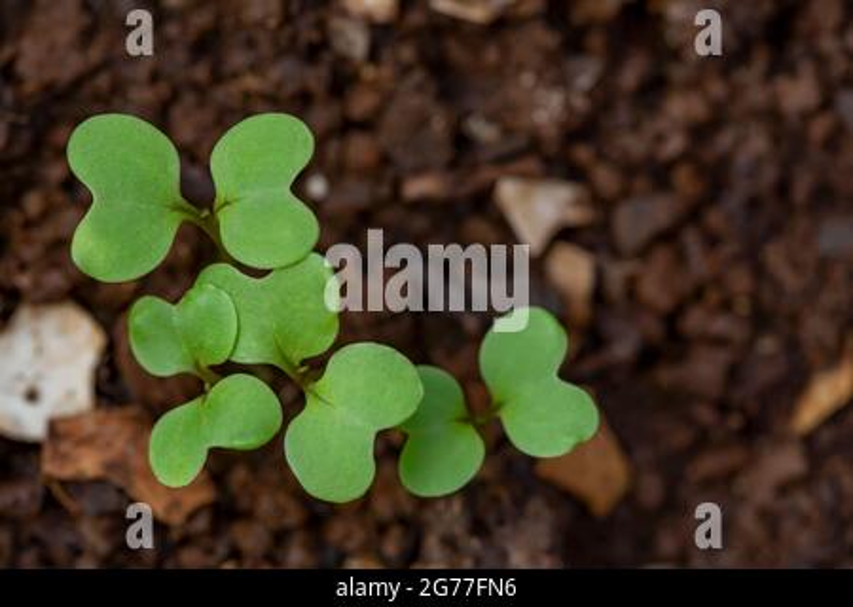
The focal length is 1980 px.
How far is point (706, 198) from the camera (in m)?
0.198
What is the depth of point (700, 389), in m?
0.194
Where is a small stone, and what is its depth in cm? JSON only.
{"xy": [543, 207], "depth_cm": 19.4}
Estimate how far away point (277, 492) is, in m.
0.182
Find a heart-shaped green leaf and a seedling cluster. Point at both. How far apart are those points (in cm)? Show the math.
Heart-shaped green leaf: at (126, 196), depth ≈ 15.9 cm
Seedling cluster: at (292, 323), depth ≈ 16.0 cm
Gap in the image plane ≈ 1.7 cm
Depth gap = 16.0 − 15.9 = 0.1 cm
Distance = √(gap in the image plane² + depth gap²) = √(1.7² + 0.1²) = 1.7 cm
